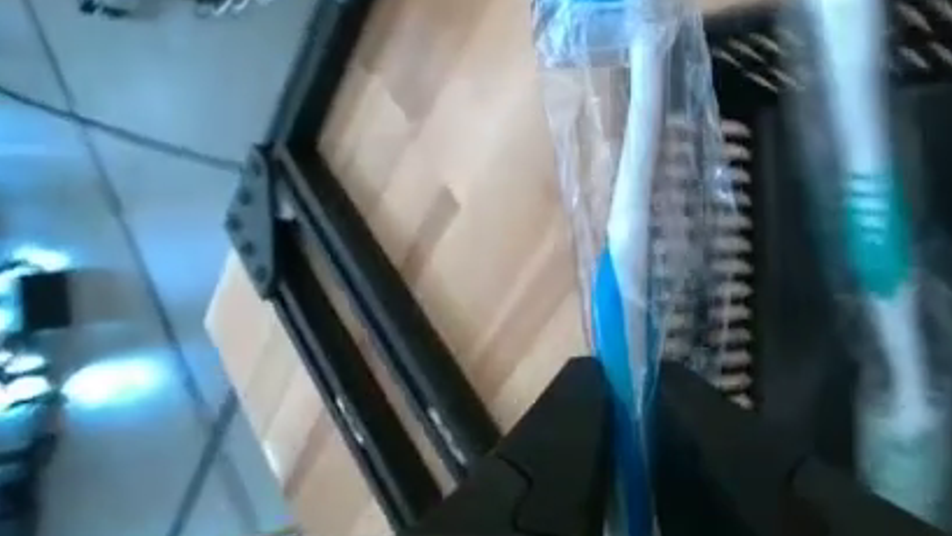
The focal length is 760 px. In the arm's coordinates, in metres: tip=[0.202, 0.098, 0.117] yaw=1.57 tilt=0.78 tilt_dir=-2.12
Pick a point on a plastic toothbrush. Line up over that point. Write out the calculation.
Plastic toothbrush: pixel (620, 215)
Where the gripper would land: (863, 356)
Offset right in the picture: about -0.001 m
Offset up in the picture: about 0.027 m
Picture right, in the arm's axes = (cos(yaw), sin(yaw)) = (cos(1.57), sin(1.57)) = (0.001, 1.000)
Picture up, in the arm's axes = (-sin(yaw), cos(yaw)) = (-1.000, 0.001)
Move = offset right * picture right + offset up * picture up = -0.001 * (0.001, 1.000) + 0.027 * (-1.000, 0.001) = (-0.027, -0.001) m
New position = tip + move = (0.202, 0.098) + (-0.027, -0.001) = (0.175, 0.097) m
Distance to move = sqrt((-0.027)^2 + (-0.001)^2) = 0.027 m
Lined up before moving (within 0.02 m)? 0.027 >= 0.02, so no
